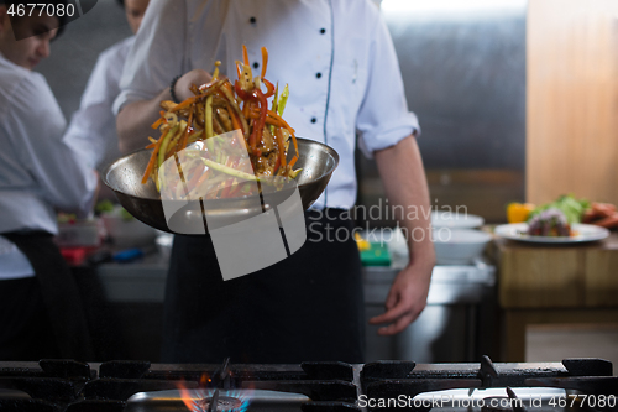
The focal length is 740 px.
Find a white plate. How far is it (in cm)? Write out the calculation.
Location: (577, 228)
Endpoints: (493, 231), (608, 235)
Apparent span = sqrt((608 - 493)^2 + (235 - 231)^2) = 115 px
Actual span ≈ 29.5 cm
Distance = focal length * actual span / apparent span = 740 * 29.5 / 115 = 189.8 cm
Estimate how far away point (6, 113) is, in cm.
144.9
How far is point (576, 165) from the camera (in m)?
2.38
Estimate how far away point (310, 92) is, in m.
1.32
